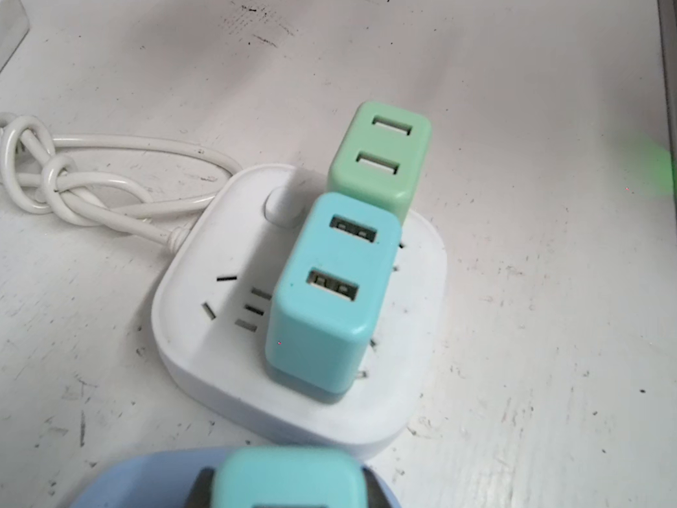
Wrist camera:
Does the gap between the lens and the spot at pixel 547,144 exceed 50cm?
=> nope
